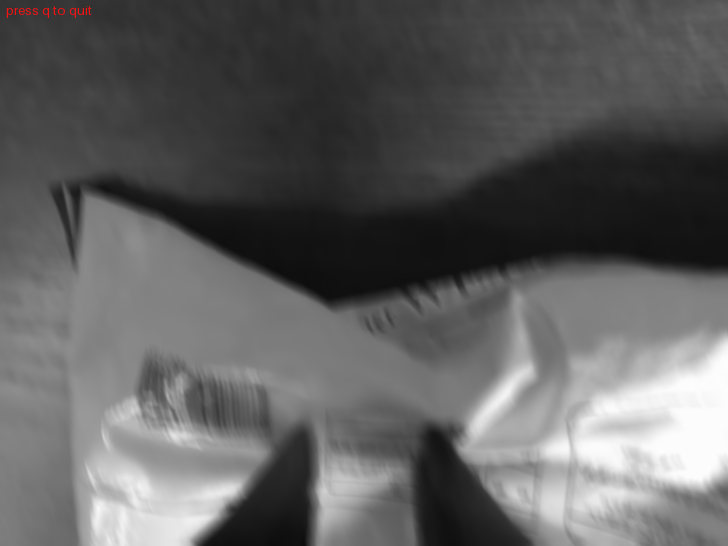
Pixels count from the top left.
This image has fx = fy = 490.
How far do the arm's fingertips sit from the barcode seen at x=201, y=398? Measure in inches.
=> 1.3
